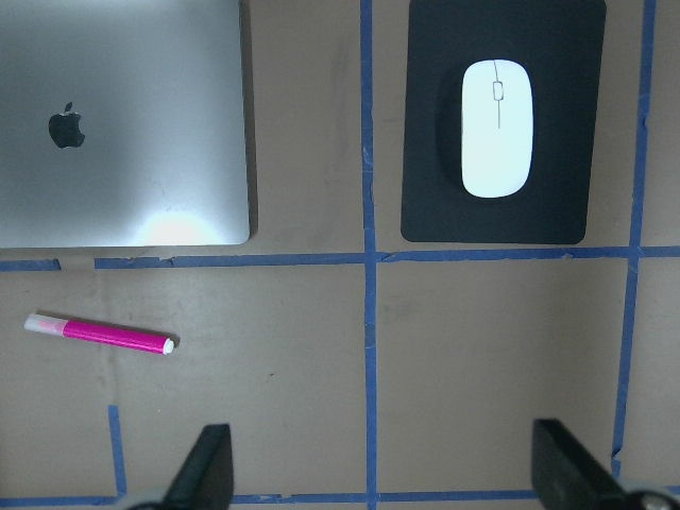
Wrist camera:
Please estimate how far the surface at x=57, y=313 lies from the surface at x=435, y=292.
35 cm or so.

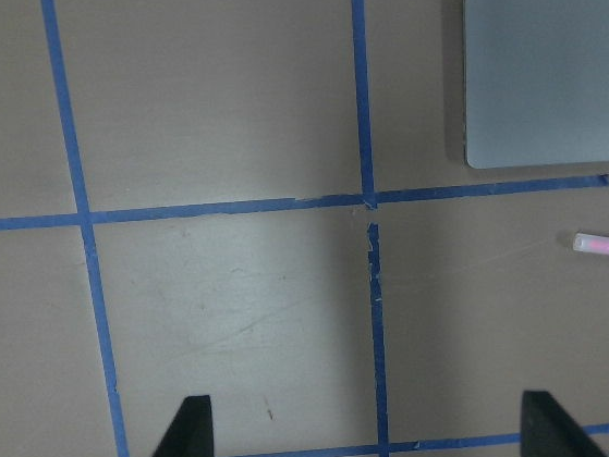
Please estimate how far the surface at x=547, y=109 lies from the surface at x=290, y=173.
22 cm or so.

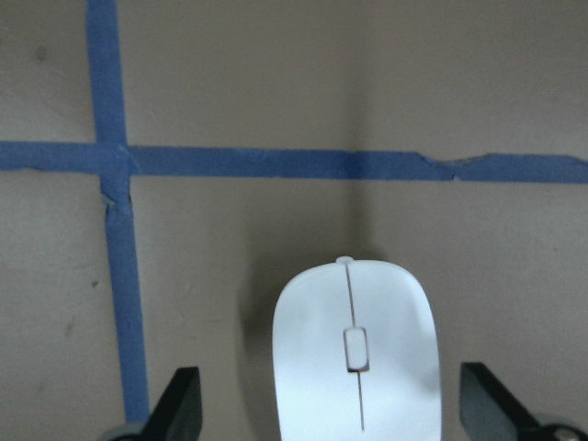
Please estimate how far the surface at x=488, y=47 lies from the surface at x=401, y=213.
6 cm or so.

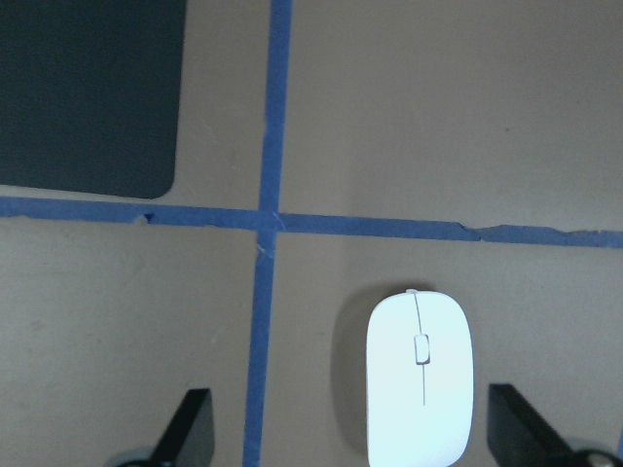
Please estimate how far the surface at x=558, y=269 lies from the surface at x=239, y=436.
20 cm or so.

